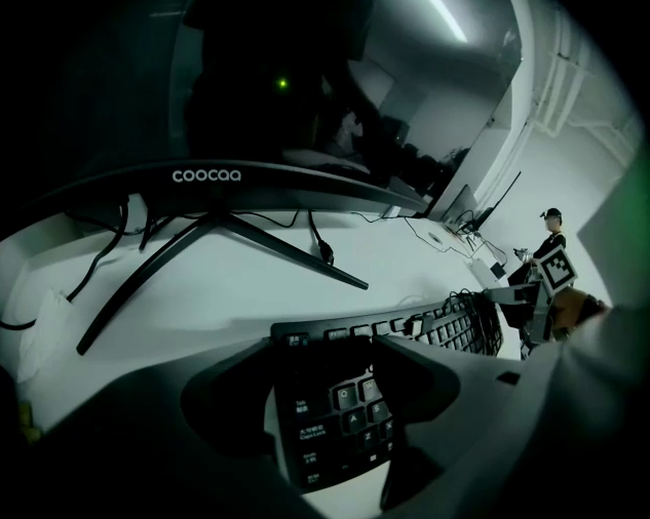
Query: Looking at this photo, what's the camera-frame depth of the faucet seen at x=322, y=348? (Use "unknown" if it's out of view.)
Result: unknown
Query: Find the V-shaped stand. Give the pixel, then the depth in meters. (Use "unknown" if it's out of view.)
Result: x=245, y=232, 0.172 metres
